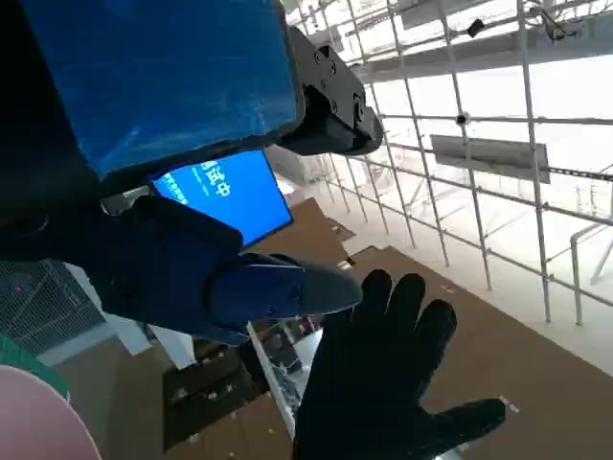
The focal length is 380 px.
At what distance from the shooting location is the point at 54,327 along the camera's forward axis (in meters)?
1.25

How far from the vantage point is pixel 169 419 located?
2.69 m

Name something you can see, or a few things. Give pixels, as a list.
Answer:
- bowl (34, 425)

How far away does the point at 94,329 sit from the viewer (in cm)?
128.9

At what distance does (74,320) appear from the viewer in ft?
4.16

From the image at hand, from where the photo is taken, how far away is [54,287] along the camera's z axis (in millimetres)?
1252

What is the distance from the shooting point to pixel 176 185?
1157 millimetres

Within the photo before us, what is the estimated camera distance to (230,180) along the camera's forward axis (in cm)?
120.6
